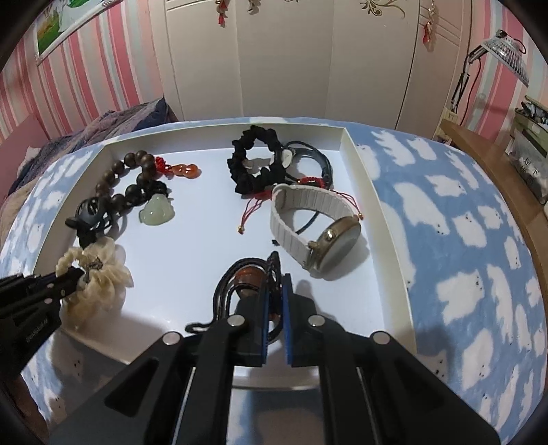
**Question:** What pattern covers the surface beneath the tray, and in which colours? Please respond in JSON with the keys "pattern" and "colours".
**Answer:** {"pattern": "irregular patches", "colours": ["blue", "white"]}

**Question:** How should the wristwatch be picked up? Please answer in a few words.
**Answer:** Gently, by its strap.

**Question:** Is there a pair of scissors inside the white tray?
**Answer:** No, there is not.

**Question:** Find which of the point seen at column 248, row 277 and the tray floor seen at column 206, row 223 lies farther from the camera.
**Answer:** tray floor

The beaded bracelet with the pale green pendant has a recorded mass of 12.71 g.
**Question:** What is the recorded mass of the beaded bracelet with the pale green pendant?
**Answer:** The recorded mass of that bracelet is 12.71 g.

